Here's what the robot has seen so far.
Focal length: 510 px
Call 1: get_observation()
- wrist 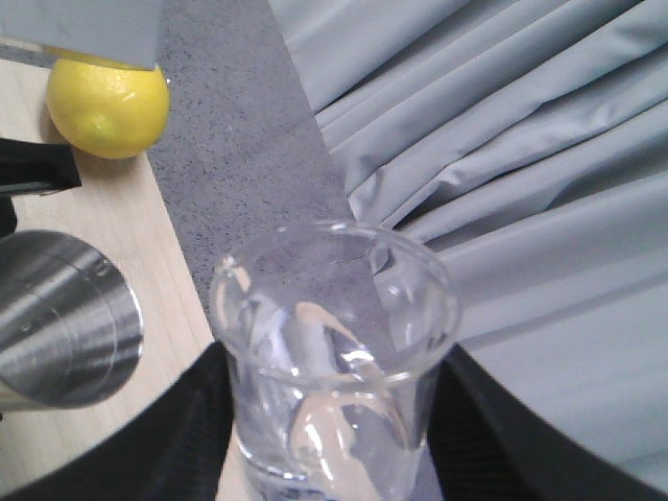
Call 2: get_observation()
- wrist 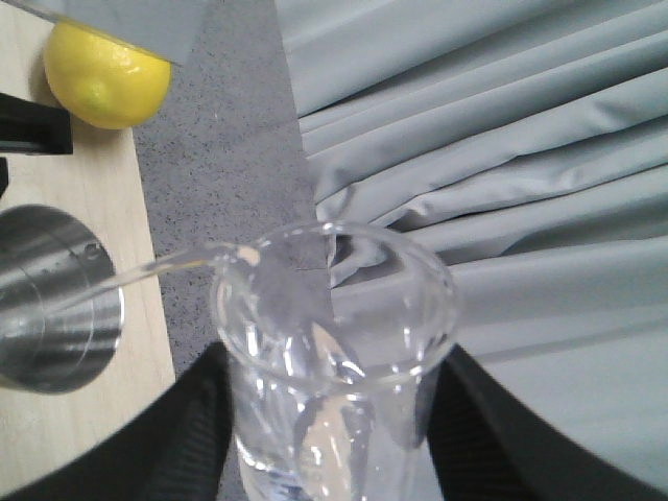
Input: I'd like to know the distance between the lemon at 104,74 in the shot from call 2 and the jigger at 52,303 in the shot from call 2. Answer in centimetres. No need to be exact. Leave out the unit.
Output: 17
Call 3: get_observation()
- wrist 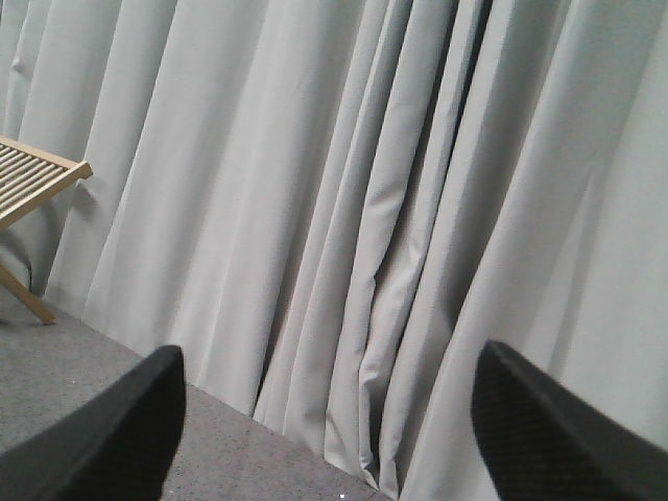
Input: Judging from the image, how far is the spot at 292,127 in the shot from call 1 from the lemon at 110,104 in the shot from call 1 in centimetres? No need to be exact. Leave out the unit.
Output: 35
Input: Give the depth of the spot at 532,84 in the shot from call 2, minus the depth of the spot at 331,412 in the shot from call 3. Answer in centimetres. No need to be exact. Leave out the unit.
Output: -12
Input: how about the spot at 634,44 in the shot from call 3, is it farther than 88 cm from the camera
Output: No.
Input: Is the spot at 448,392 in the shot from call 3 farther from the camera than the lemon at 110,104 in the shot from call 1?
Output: Yes.
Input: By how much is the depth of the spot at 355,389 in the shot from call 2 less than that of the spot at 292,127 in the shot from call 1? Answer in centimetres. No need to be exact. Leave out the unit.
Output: 52
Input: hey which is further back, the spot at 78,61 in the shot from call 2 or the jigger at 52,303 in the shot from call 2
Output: spot at 78,61 in the shot from call 2
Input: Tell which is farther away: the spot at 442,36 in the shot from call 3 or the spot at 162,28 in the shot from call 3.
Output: spot at 162,28 in the shot from call 3
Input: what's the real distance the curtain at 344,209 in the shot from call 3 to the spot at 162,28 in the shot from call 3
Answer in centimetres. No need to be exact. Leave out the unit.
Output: 47
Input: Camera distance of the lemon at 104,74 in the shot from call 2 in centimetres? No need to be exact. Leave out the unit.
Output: 27
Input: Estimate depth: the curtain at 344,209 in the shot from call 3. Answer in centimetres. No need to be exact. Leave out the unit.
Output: 65
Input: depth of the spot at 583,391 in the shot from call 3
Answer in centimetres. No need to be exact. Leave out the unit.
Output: 57
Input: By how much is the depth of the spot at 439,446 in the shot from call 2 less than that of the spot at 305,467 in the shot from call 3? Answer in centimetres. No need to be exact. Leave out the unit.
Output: 54
